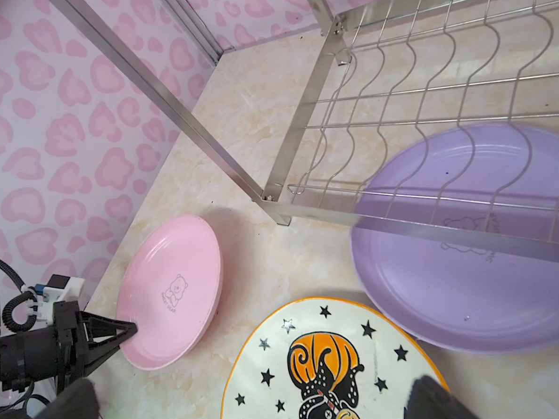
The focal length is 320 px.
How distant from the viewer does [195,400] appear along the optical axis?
1.230 feet

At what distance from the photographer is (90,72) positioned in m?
0.619

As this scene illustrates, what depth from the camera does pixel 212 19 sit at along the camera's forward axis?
738 millimetres

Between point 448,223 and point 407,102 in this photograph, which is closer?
point 448,223

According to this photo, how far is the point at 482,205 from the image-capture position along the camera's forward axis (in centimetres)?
30.9

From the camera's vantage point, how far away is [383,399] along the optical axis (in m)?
0.272

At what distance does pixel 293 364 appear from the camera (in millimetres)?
324

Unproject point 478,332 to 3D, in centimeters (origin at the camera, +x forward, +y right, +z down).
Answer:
(26.7, 15.7, 9.2)

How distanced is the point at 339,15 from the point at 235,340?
1.421ft

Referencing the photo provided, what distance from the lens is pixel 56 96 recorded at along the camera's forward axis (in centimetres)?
58.0

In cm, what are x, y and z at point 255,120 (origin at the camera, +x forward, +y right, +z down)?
(57.2, -4.6, -14.9)

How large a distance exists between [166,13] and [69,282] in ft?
1.961

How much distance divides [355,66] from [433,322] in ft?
1.164

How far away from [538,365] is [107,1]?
2.724 ft

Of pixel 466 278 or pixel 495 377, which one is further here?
pixel 466 278

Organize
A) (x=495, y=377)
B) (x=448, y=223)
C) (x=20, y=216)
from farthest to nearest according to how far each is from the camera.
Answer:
(x=20, y=216), (x=448, y=223), (x=495, y=377)

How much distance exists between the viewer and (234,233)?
46.9 cm

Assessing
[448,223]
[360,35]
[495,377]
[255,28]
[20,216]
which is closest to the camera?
[495,377]

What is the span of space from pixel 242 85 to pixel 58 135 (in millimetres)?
381

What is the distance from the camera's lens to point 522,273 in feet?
0.879

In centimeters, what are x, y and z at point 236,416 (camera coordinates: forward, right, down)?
(32.2, -4.7, 20.2)

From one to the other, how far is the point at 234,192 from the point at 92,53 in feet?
1.391

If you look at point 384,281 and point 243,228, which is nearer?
point 384,281
